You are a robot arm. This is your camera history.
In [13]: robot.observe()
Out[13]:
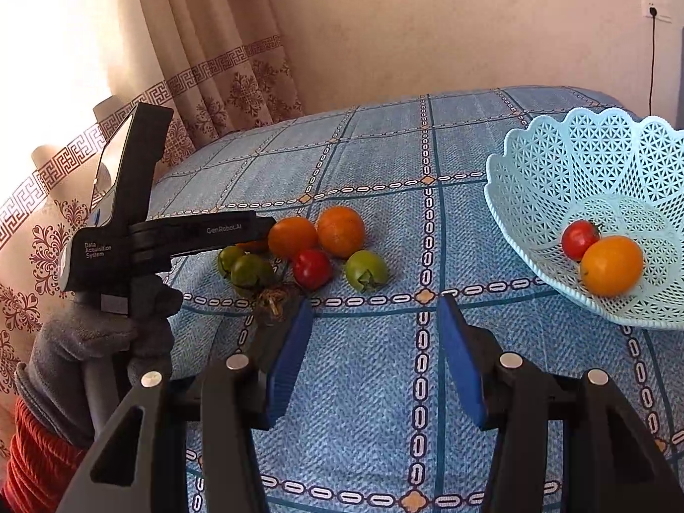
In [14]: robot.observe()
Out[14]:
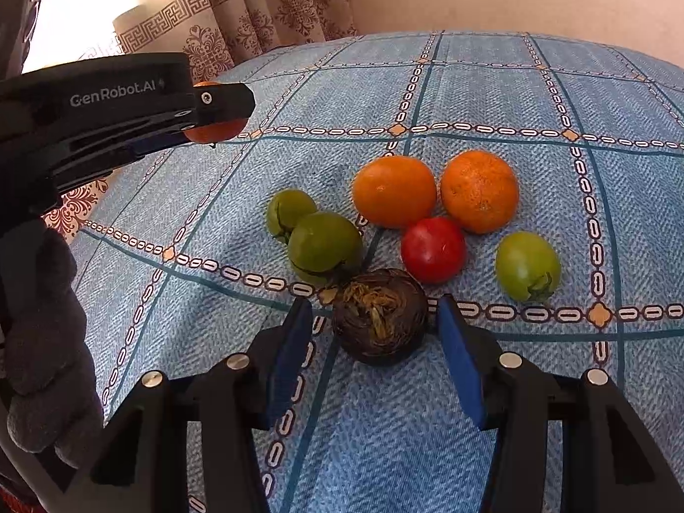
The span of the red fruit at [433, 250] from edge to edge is 0.029 meters.
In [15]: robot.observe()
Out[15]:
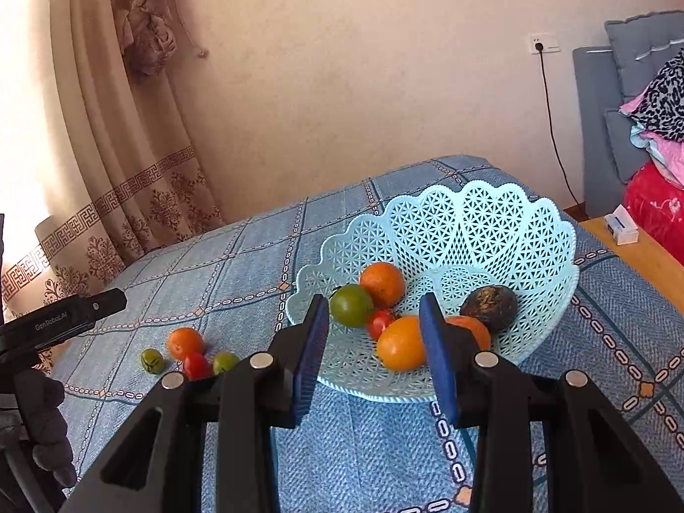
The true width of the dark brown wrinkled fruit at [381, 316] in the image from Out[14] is 0.038 meters.
